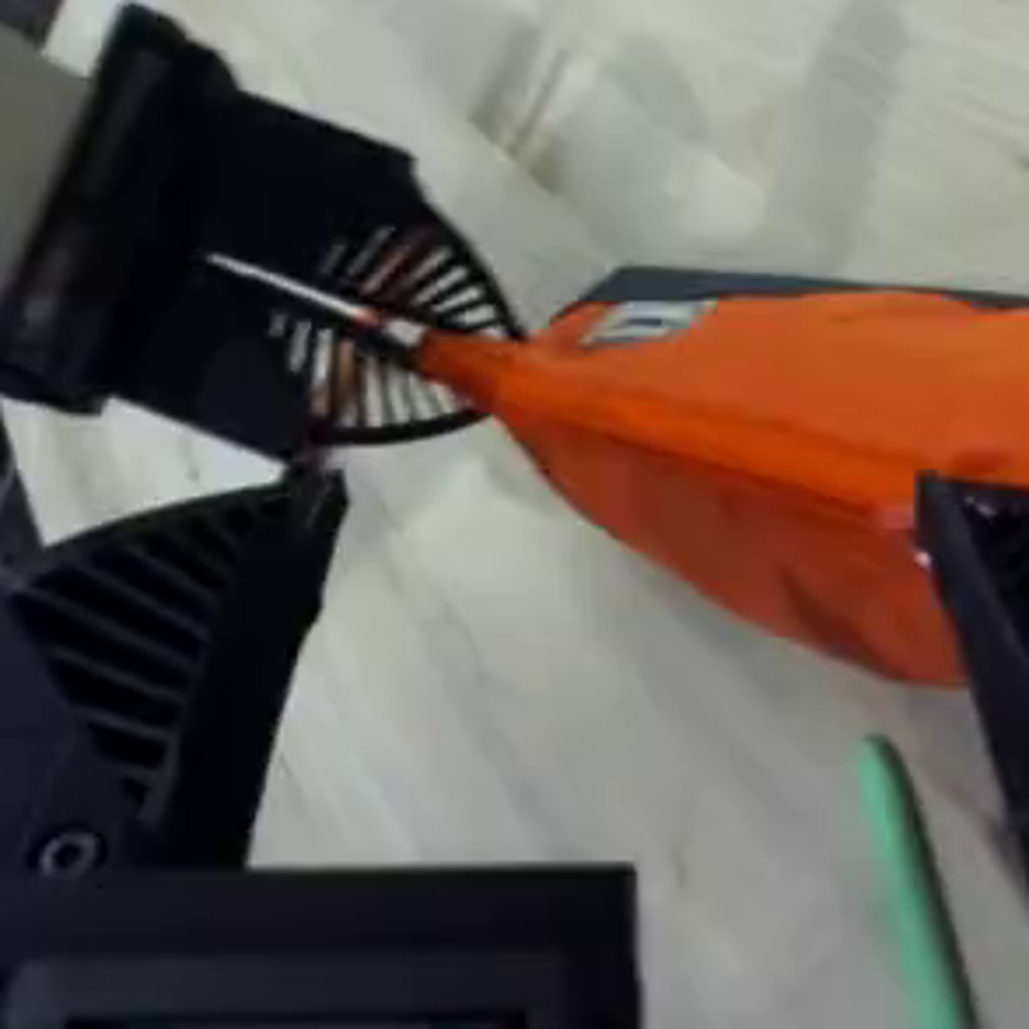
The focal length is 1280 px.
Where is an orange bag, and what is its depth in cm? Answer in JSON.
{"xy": [733, 435], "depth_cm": 26.0}
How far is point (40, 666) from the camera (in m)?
0.130
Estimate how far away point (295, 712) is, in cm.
51.9
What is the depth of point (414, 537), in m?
0.484
